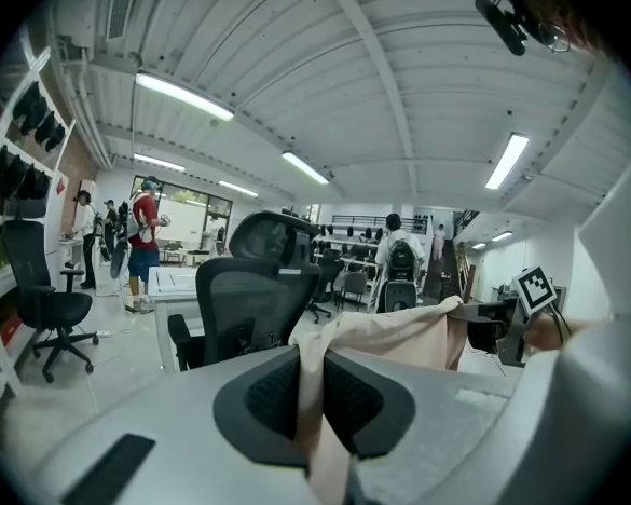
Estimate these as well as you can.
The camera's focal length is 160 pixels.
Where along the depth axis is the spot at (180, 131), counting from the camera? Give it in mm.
2072 millimeters
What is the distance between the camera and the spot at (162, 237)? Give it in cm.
366.9 centimeters
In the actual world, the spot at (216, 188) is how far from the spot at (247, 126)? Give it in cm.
315.2 centimeters
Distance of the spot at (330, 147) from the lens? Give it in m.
2.582 meters
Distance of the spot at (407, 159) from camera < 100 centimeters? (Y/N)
N
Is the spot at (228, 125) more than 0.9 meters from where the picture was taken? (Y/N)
Y
